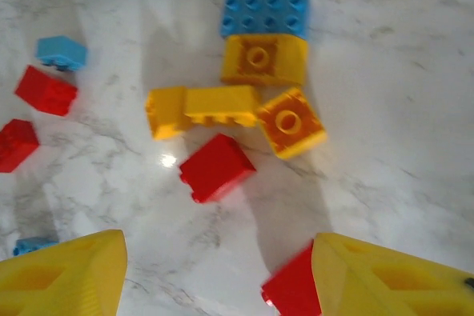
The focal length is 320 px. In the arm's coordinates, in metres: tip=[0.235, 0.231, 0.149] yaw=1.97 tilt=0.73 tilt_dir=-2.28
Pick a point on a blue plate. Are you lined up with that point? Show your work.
Blue plate: at (266, 14)
Spot straight below the gripper: (293, 217)
Error right in the picture ≈ -0.009 m
Error up in the picture ≈ 0.142 m
Picture right, in the arm's axes = (cos(yaw), sin(yaw)) = (cos(1.97), sin(1.97)) = (-0.389, 0.921)
Picture up, in the arm's axes = (-sin(yaw), cos(yaw)) = (-0.921, -0.389)
Move = error right × picture right + error up × picture up = -0.009 × (-0.389, 0.921) + 0.142 × (-0.921, -0.389) = (-0.127, -0.064) m
New position = tip + move = (0.235, 0.231) + (-0.127, -0.064) = (0.108, 0.167) m
Distance to move = √((-0.127)² + (-0.064)²) = 0.142 m
Lined up (within 0.02 m)? 0.142 ≥ 0.02, so no
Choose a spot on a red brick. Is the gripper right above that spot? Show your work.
Red brick: at (216, 167)
Spot straight below the gripper: (293, 217)
Error right in the picture ≈ -0.043 m
Error up in the picture ≈ 0.033 m
Picture right, in the arm's axes = (cos(yaw), sin(yaw)) = (cos(1.97), sin(1.97)) = (-0.389, 0.921)
Picture up, in the arm's axes = (-sin(yaw), cos(yaw)) = (-0.921, -0.389)
Move = error right × picture right + error up × picture up = -0.043 × (-0.389, 0.921) + 0.033 × (-0.921, -0.389) = (-0.014, -0.052) m
New position = tip + move = (0.235, 0.231) + (-0.014, -0.052) = (0.221, 0.179) m
Distance to move = √((-0.014)² + (-0.052)²) = 0.054 m
Lined up (within 0.02 m)? 0.054 ≥ 0.02, so no
